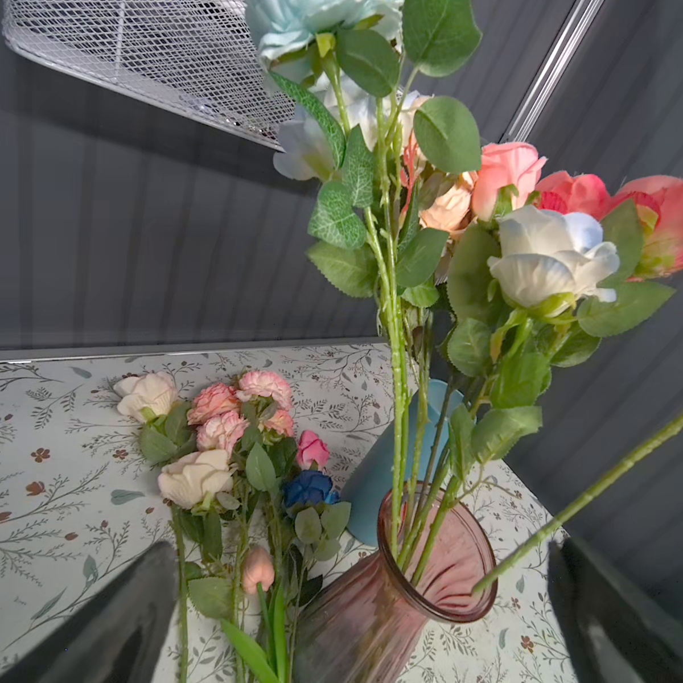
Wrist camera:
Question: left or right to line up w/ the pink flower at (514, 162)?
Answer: right

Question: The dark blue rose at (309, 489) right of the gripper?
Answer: no

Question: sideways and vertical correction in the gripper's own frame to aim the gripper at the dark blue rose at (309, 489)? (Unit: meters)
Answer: left: 0.064 m, then down: 0.262 m

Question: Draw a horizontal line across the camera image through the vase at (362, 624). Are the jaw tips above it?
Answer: yes

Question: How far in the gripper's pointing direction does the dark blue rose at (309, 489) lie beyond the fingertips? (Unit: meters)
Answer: 0.267 m

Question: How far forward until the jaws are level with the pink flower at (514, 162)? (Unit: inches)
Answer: 8.7 in

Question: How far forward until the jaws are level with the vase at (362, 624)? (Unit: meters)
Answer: 0.112 m

